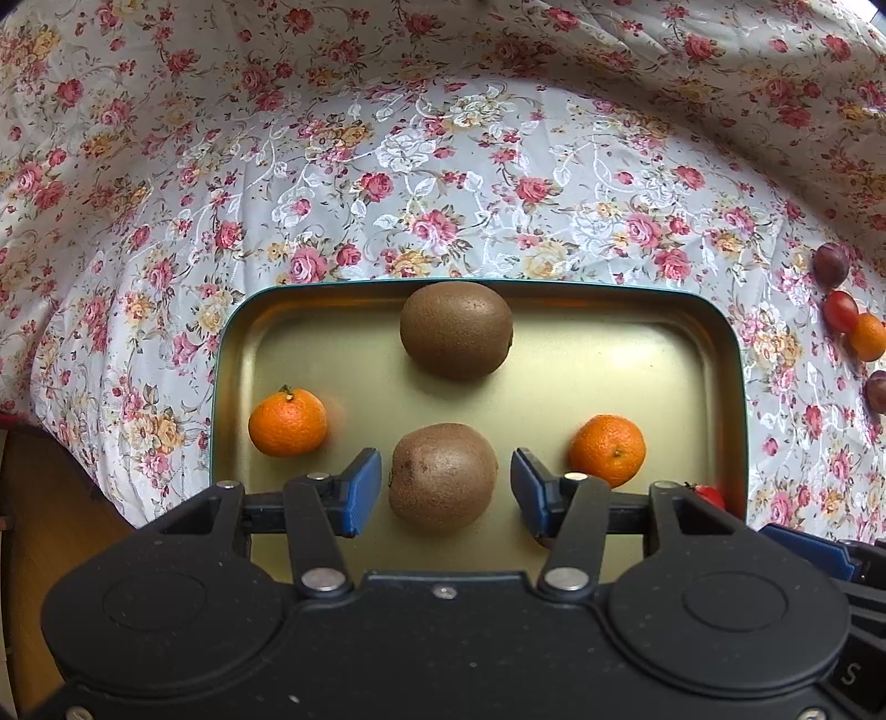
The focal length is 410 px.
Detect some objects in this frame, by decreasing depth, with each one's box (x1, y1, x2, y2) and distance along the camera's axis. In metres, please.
- gold metal tray: [211, 280, 748, 582], 0.238 m
- brown kiwi fruit: [400, 281, 513, 380], 0.200 m
- brown kiwi fruit: [389, 423, 498, 531], 0.188 m

